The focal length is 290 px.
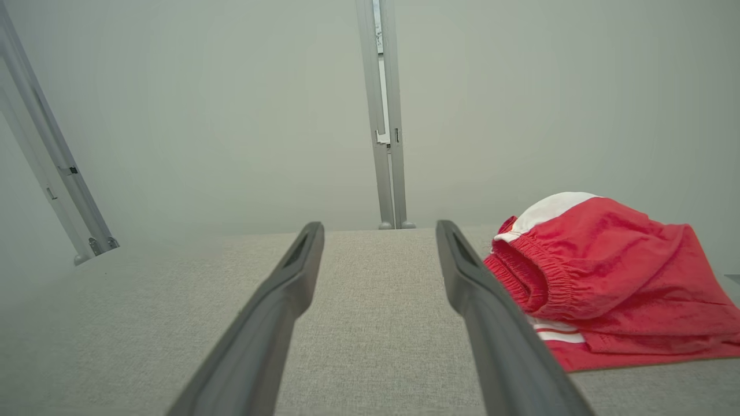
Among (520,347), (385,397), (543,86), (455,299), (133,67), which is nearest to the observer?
(520,347)

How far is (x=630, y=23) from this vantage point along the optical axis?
55.3cm

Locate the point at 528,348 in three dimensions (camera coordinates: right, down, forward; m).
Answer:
(0.034, 0.031, 0.062)

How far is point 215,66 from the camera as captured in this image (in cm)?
70.1

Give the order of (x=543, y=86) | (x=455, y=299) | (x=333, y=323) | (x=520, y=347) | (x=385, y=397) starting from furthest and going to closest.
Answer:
(x=543, y=86), (x=333, y=323), (x=385, y=397), (x=455, y=299), (x=520, y=347)

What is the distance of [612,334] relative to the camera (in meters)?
0.237

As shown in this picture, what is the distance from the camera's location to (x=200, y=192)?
2.795ft

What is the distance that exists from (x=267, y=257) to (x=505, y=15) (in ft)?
2.167

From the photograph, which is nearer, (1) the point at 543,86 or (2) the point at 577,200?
(2) the point at 577,200

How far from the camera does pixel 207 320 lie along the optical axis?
1.094 feet

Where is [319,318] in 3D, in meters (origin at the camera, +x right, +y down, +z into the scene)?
(-0.056, 0.123, 0.317)

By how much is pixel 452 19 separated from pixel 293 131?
44.6cm

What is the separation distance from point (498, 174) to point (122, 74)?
1.017 meters

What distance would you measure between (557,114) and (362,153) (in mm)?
459

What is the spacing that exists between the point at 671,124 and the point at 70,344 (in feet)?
3.706

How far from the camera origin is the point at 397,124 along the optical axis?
70.3 cm

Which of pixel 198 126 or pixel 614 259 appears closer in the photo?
pixel 614 259

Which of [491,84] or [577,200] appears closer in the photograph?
[577,200]

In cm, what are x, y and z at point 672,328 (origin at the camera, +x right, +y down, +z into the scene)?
(24.0, 9.6, 21.7)

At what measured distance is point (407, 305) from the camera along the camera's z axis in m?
0.320

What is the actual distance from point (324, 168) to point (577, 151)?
0.621m

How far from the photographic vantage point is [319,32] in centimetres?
64.3

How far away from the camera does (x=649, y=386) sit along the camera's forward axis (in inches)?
8.45
